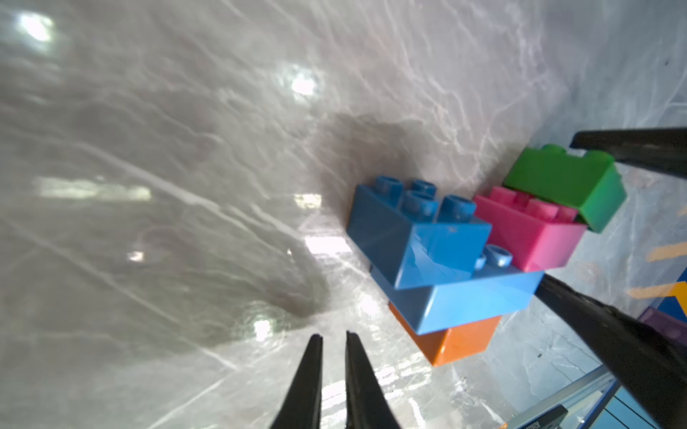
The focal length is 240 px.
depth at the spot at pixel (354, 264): 10.1 centimetres
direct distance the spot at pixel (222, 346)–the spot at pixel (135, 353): 2.6 centimetres
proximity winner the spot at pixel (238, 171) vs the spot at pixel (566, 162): the spot at pixel (238, 171)
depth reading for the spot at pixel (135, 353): 7.8 centimetres
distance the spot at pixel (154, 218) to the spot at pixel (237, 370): 6.8 centimetres
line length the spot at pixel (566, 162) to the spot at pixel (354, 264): 9.8 centimetres
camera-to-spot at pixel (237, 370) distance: 9.8 centimetres
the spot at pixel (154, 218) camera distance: 6.6 centimetres
